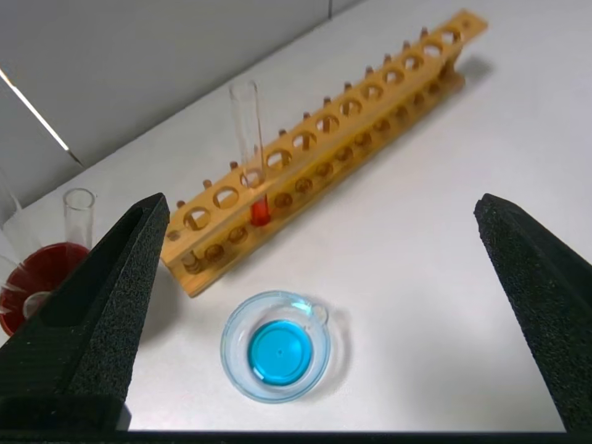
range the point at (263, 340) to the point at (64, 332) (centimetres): 30.1
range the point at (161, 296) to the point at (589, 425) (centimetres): 36.8
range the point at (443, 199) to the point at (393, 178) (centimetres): 5.7
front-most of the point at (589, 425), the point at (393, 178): point at (589, 425)
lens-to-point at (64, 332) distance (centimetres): 7.2
